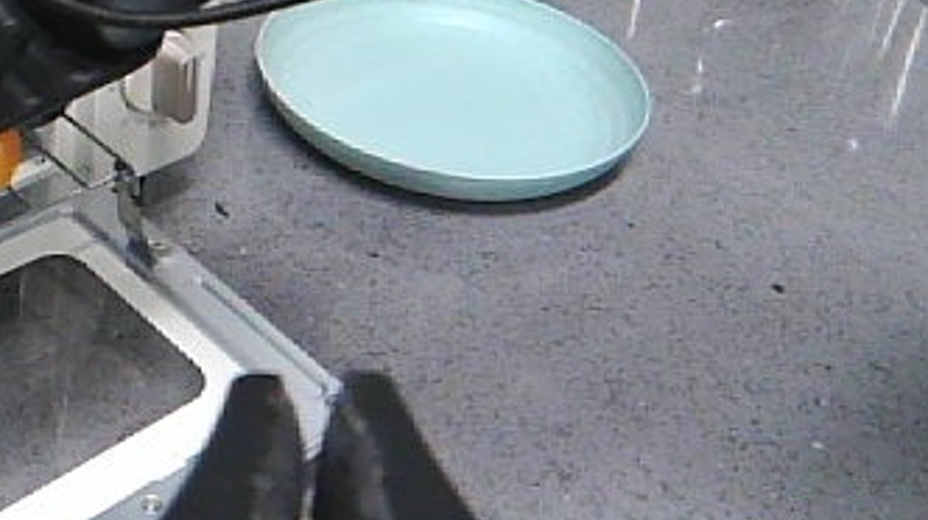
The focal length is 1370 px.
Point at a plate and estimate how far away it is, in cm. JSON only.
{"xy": [443, 88], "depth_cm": 70.0}
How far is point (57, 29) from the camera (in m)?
0.337
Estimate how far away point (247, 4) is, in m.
0.339
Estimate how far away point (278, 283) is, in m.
0.560
